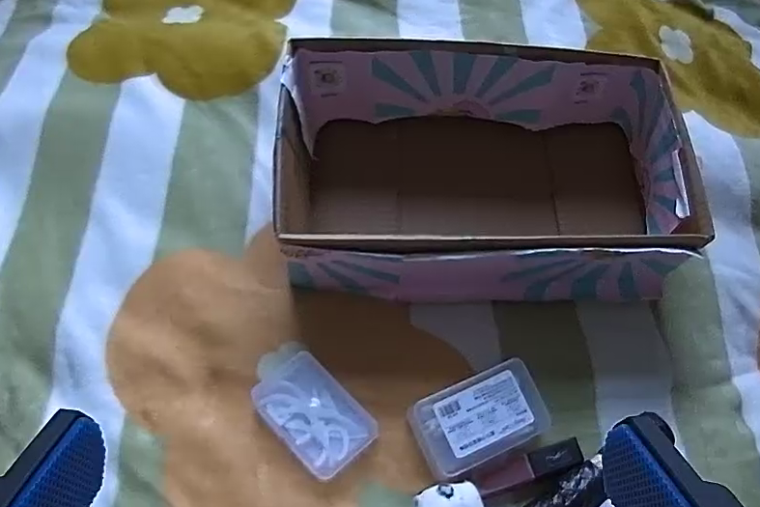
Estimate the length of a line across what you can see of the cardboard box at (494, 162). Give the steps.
Real span ≈ 20.3 cm
Endpoints: (491, 299), (497, 44)
Apparent span = √((497 − 491)² + (299 − 44)²) = 255 px
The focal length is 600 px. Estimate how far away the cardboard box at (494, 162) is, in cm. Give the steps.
Distance from the camera = focal length × real span / apparent span = 600 × 20.3 / 255 = 47.8 cm
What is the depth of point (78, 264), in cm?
45.1
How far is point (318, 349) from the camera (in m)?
0.437
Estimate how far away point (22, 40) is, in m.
0.601
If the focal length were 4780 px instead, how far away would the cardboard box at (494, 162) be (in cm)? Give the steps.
Distance from the camera = focal length × real span / apparent span = 4780 × 20.3 / 255 = 380.5 cm
